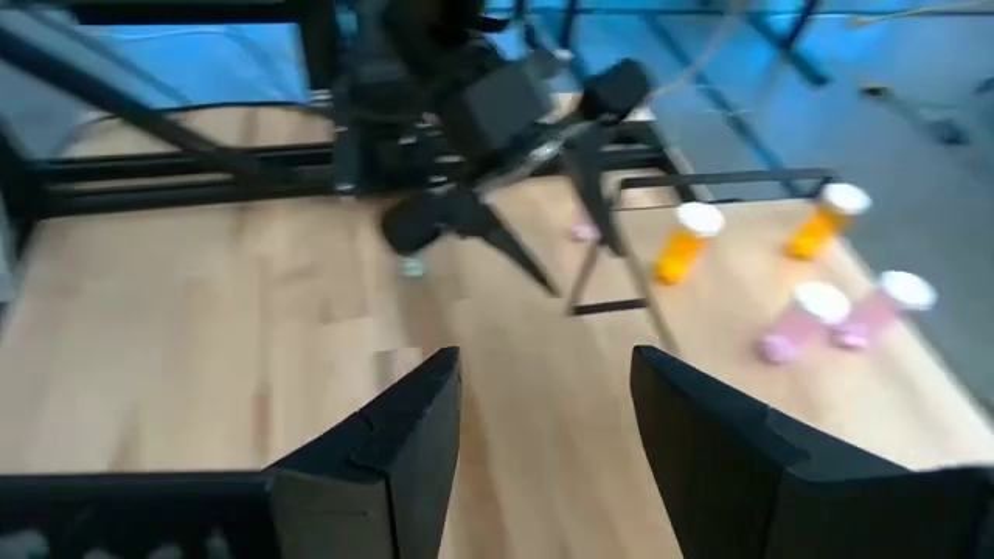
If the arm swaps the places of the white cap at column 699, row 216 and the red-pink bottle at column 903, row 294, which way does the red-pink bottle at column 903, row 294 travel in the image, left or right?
left

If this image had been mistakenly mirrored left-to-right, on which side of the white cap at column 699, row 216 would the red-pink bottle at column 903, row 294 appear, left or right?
left

